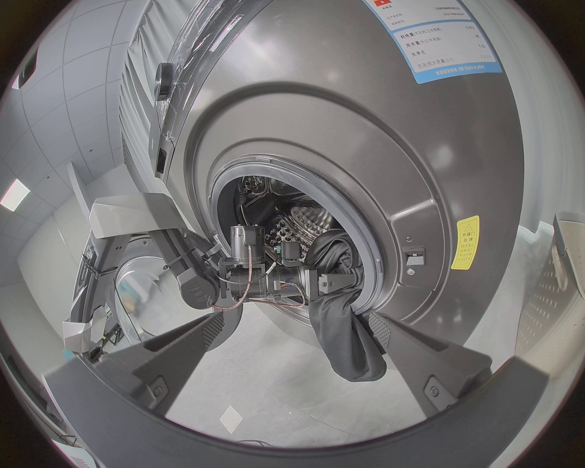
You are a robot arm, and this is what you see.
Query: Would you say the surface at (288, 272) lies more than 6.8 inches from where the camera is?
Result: yes
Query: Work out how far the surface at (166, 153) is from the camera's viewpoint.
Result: The camera sees the surface at (166, 153) at a depth of 9.7 inches.
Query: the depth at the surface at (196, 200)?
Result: Measured from the camera, the surface at (196, 200) is 12.2 inches away.
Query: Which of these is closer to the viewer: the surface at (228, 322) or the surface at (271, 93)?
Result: From the camera's viewpoint, the closer of the surface at (228, 322) and the surface at (271, 93) is the surface at (271, 93).
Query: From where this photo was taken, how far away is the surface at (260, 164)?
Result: From the viewpoint of this photo, the surface at (260, 164) is 6.3 inches away.
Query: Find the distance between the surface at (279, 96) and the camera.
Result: From where the picture was taken, the surface at (279, 96) is about 4.1 inches away.
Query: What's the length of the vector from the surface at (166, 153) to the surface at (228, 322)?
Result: Going straight from the surface at (166, 153) to the surface at (228, 322) covers 18.2 inches.
